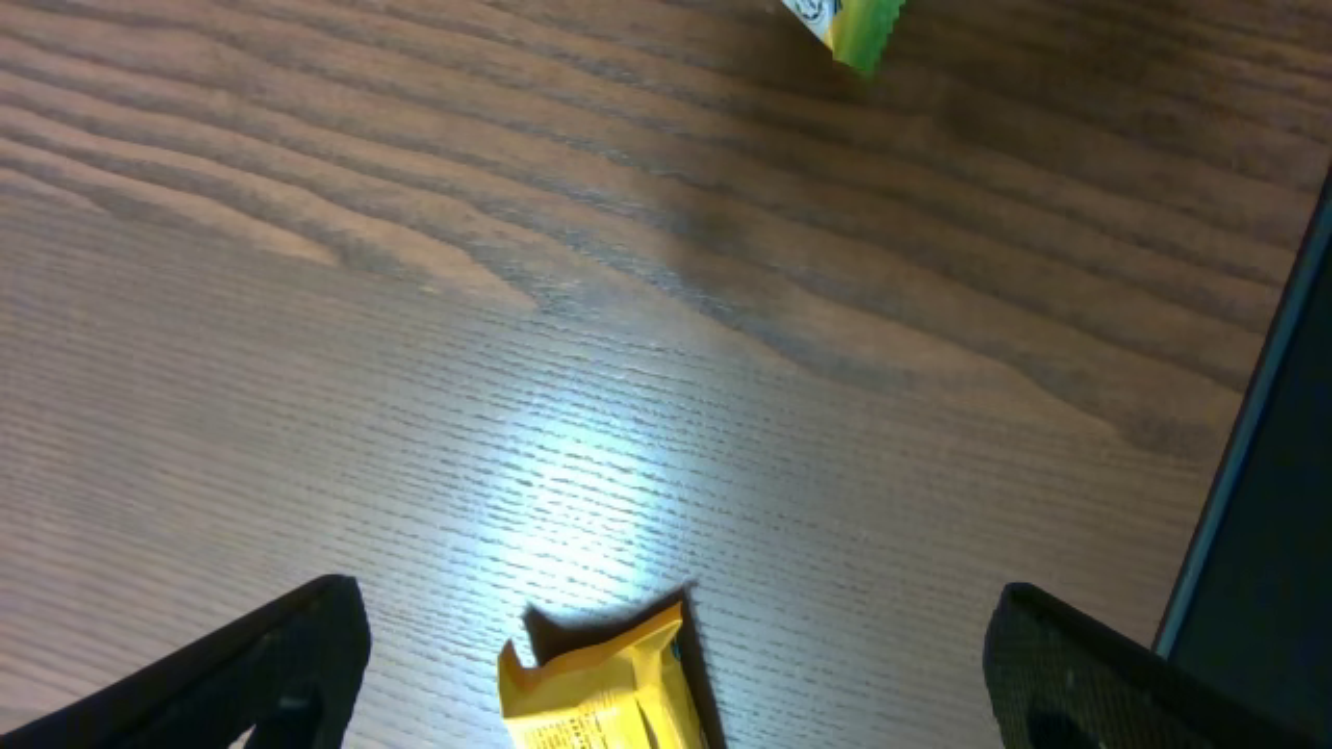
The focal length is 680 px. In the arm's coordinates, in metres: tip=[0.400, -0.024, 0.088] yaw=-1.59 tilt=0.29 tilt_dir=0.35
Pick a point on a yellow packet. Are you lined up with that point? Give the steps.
Yellow packet: at (604, 698)
Where the gripper would land: (705, 430)
Gap right in the picture ≈ -0.025 m
Gap up in the picture ≈ -0.069 m
Picture right, in the arm's axes = (cos(yaw), sin(yaw)) = (cos(-1.59), sin(-1.59)) = (-0.019, -1.000)
Picture up, in the arm's axes = (-sin(yaw), cos(yaw)) = (1.000, -0.019)
Move = gap right × picture right + gap up × picture up = -0.025 × (-0.019, -1.000) + (-0.069) × (1.000, -0.019) = (-0.069, 0.026) m
Target = tip + move = (0.400, -0.024) + (-0.069, 0.026) = (0.331, 0.002) m
Length of the move = √((-0.069)² + 0.026²) = 0.074 m
Lined up (within 0.02 m)? 0.074 ≥ 0.02, so no
